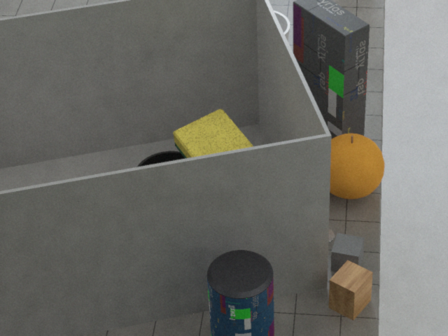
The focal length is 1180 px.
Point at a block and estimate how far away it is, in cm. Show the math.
Position in the image: (350, 290)
Endpoints: (338, 313), (361, 267)
Span in pixels = √((361 − 338)² + (313 − 267)²) = 51 px
Physical span ≈ 5.6 cm
Depth = focal length × physical span ÷ span in pixels = 1180 × 5.6 ÷ 51 = 129.6 cm
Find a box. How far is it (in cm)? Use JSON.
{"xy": [333, 61], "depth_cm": 139.8}
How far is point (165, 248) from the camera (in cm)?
122.1
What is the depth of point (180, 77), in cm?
145.5
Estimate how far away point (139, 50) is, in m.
1.416
